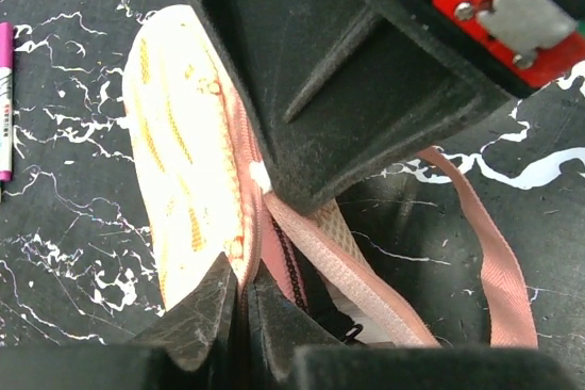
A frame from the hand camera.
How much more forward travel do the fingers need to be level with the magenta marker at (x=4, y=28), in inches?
Something like 11.7 inches.
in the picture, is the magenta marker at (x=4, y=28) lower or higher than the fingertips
The magenta marker at (x=4, y=28) is higher in the picture.
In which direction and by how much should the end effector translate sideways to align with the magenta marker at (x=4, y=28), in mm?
216 millimetres left, approximately.
